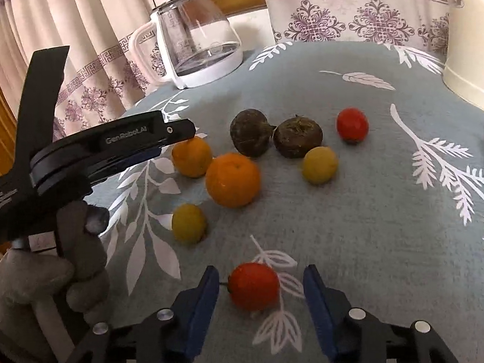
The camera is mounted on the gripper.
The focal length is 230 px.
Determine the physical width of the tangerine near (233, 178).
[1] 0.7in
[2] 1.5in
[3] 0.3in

[2]

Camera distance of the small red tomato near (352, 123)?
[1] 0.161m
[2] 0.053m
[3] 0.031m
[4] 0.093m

[1]

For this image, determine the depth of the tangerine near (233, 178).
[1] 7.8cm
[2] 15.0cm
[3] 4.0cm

[2]

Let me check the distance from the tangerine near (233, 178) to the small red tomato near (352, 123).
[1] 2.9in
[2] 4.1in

[2]

